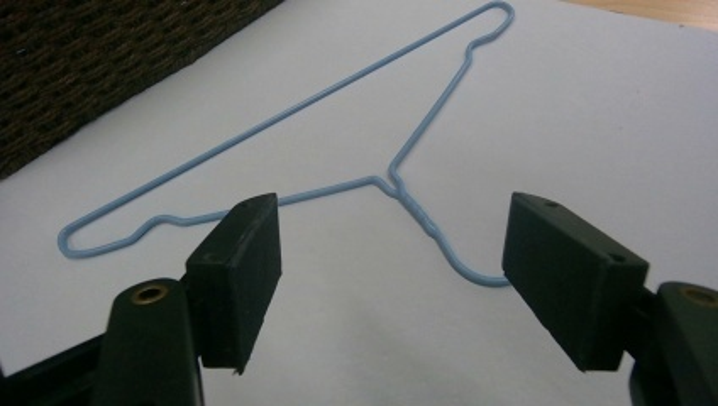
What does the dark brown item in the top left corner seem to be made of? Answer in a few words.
Woven wicker or rattan
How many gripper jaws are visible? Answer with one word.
Two
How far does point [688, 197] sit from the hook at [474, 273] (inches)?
4.9
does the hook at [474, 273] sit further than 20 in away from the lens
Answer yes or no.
No.
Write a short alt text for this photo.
A thin blue clothes hanger lies on a white surface between two dark gripper jaws.
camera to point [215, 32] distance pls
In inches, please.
14.1
